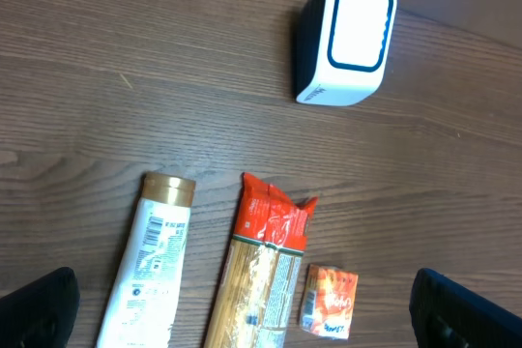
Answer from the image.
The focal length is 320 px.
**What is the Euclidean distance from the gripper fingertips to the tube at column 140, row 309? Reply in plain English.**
22.8 centimetres away.

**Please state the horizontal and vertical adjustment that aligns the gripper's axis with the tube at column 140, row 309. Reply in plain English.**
The gripper should go 9.0 centimetres left and 16.3 centimetres down.

